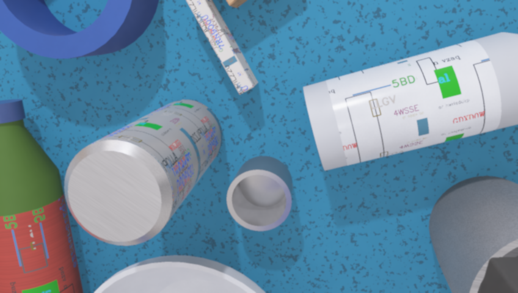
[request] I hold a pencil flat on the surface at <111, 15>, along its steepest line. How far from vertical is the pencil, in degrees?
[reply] 90 degrees
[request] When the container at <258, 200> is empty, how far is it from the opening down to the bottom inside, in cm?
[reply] 3.3 centimetres
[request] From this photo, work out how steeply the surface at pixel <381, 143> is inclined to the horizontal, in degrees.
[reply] 29 degrees
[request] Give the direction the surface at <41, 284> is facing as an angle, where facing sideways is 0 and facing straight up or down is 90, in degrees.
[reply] 52 degrees
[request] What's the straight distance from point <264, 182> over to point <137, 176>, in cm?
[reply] 14.5 centimetres
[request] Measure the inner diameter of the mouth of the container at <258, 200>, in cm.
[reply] 3.7 centimetres
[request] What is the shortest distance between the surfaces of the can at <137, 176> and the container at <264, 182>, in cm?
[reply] 1.9 centimetres
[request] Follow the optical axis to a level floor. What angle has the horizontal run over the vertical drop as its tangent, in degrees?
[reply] 16 degrees
